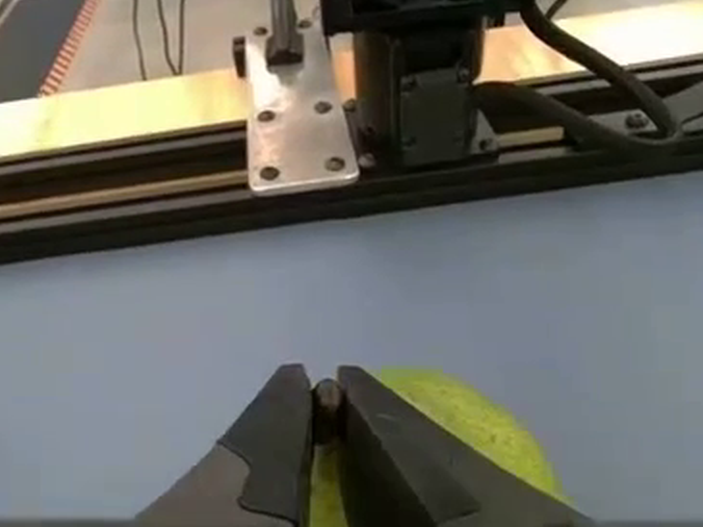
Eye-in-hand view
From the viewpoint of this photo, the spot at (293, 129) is 12 inches away.
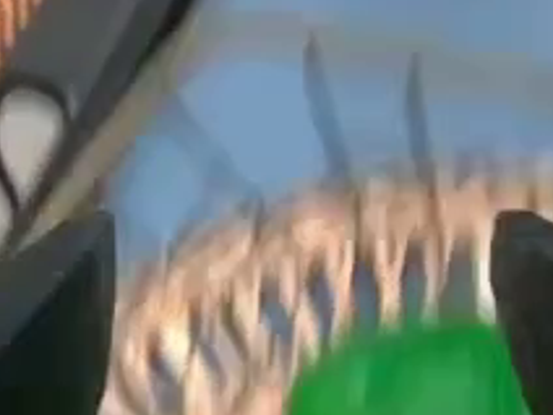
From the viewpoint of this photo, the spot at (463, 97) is 13 inches away.
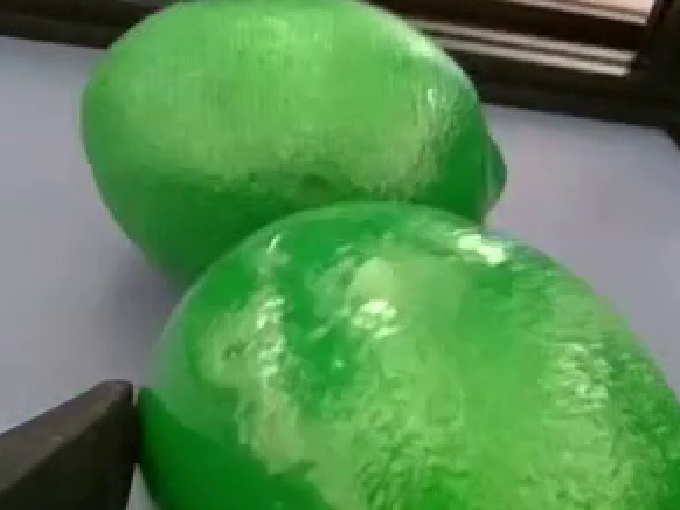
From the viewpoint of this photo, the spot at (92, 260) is 7 inches away.
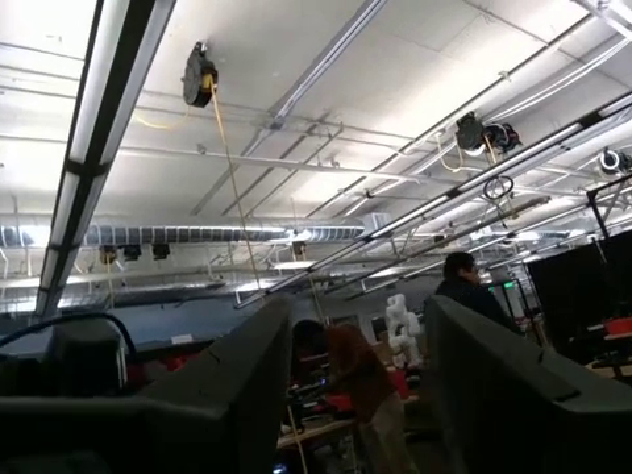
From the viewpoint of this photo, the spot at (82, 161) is 68 inches away.
